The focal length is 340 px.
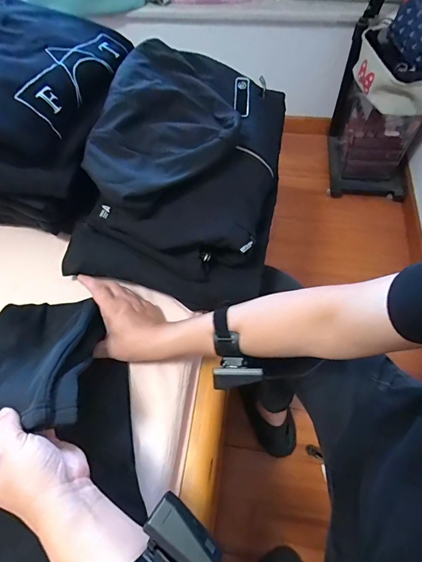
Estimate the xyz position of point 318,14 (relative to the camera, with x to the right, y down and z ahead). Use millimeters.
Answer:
(397, -985, 1249)

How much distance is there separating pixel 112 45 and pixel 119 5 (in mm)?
890

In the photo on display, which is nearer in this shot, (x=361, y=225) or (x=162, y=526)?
(x=162, y=526)

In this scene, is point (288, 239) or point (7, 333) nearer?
point (7, 333)

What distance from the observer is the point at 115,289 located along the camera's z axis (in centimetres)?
52.5

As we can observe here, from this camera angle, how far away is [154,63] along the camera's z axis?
597 millimetres

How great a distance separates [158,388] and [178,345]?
0.295 ft

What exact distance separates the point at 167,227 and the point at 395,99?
3.221ft

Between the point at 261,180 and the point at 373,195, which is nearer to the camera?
the point at 261,180

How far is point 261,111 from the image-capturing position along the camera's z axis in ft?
2.090

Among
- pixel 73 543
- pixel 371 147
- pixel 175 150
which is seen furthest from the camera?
pixel 371 147

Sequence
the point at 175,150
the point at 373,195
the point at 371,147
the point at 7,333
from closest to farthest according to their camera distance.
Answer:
the point at 7,333, the point at 175,150, the point at 371,147, the point at 373,195

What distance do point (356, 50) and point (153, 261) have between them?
1.101 metres

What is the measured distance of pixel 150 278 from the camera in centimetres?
54.4

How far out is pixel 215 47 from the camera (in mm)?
1423

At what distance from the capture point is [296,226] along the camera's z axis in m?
1.355

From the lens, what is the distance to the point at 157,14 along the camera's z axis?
1266 millimetres

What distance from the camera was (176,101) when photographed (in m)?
0.572

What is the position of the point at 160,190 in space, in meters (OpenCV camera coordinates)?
(-0.073, -0.129, 0.486)

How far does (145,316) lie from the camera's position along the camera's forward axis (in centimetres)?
50.6

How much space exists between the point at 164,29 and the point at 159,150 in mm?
1090

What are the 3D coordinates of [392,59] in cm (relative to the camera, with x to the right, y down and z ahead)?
(54.2, -66.0, 101.1)

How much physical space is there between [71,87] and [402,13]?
103.8cm
